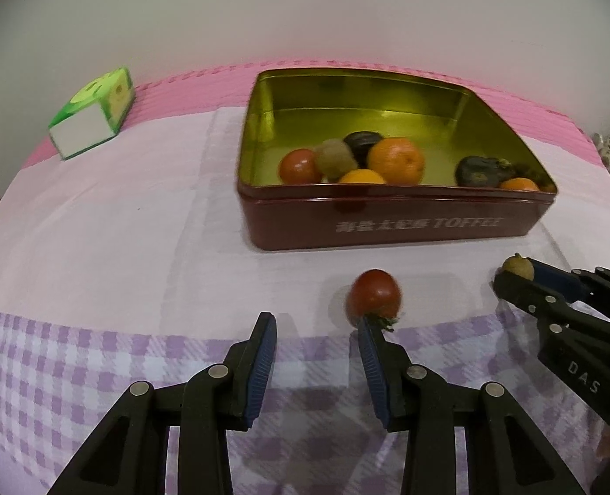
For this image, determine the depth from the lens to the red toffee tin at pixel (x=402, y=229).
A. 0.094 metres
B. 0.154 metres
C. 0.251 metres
B. 0.154 metres
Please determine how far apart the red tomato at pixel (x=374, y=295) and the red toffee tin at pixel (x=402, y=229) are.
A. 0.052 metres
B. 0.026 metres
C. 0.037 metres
A. 0.052 metres
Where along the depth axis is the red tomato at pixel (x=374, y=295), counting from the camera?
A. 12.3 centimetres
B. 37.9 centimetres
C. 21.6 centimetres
A. 12.3 centimetres
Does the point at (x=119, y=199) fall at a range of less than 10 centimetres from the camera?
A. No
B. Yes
A. No
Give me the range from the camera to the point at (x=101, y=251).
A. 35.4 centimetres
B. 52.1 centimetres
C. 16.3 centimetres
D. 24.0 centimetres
C. 16.3 centimetres
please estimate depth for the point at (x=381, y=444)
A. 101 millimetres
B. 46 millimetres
A. 101 millimetres
